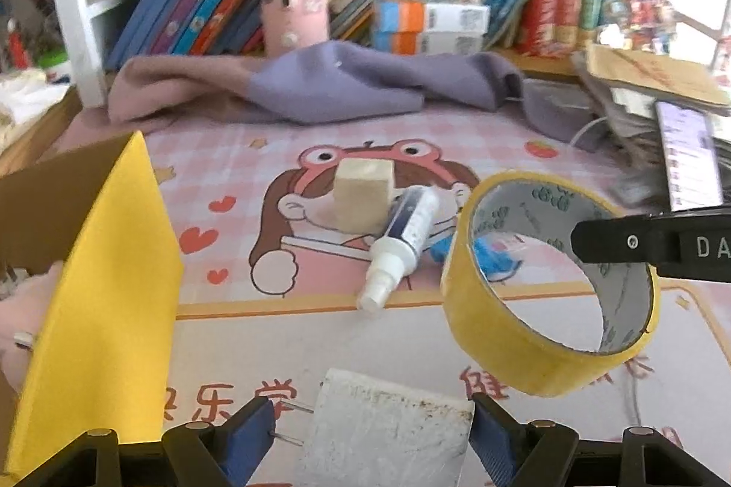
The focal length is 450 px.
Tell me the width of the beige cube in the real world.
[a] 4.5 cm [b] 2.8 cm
a
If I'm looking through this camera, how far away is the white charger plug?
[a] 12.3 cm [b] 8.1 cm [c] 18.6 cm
a
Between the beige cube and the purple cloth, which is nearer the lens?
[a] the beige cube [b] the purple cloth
a
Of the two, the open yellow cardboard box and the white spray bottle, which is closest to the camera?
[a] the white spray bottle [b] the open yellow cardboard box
b
